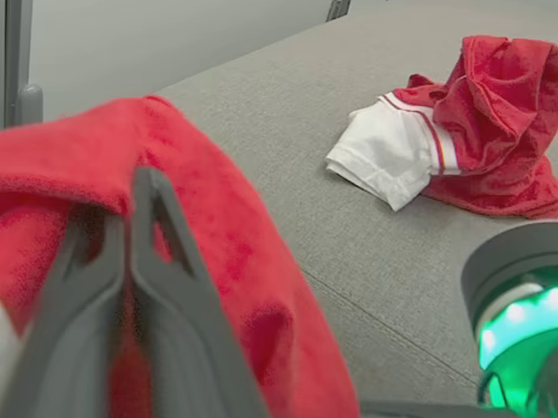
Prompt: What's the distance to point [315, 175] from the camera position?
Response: 532 mm.

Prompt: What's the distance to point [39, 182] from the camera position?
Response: 88 mm.

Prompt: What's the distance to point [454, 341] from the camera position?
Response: 441 mm.

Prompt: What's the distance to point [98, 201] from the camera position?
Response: 89 mm.

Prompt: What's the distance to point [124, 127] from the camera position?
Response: 106 mm.

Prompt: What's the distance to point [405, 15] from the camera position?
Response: 981 mm.

